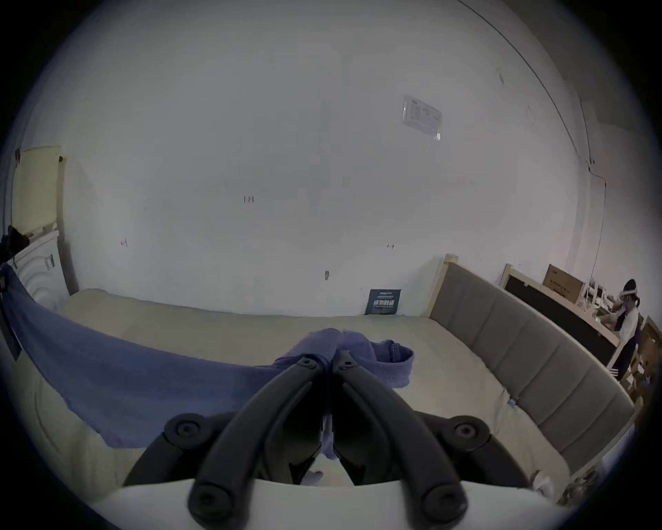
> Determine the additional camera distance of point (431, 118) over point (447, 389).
18.5 centimetres
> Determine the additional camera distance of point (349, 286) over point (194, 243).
21.9 centimetres
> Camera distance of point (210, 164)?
56.8 centimetres
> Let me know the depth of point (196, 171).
56.3 centimetres
